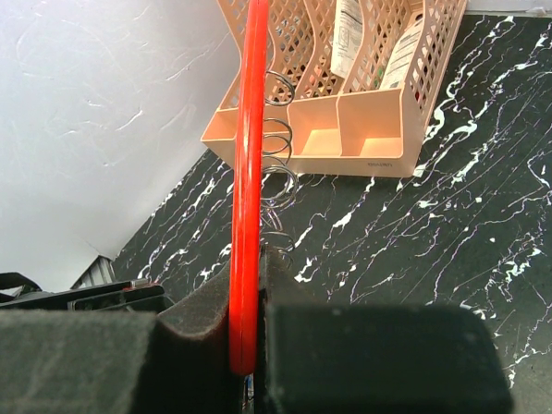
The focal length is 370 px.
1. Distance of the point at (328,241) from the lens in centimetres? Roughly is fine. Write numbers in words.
forty-seven centimetres
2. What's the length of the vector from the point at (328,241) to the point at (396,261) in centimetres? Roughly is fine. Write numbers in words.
nine centimetres
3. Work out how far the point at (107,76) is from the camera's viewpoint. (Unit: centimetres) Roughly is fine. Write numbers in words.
sixty-two centimetres
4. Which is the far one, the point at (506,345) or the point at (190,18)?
the point at (190,18)
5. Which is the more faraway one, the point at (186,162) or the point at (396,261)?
the point at (186,162)
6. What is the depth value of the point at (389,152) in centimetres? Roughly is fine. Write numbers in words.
forty-eight centimetres
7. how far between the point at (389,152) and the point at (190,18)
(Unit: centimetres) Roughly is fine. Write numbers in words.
forty-four centimetres
